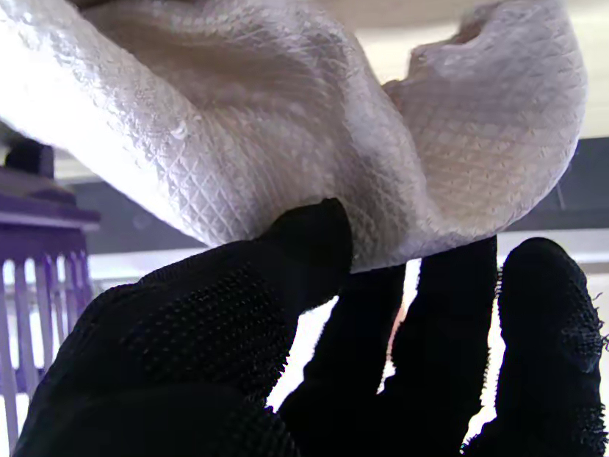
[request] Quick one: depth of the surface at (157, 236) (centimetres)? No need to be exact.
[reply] 53 cm
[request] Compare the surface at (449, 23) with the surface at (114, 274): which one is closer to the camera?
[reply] The surface at (449, 23)
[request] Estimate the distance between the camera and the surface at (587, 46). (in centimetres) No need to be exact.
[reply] 18 cm
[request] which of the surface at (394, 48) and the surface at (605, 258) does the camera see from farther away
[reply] The surface at (605, 258)
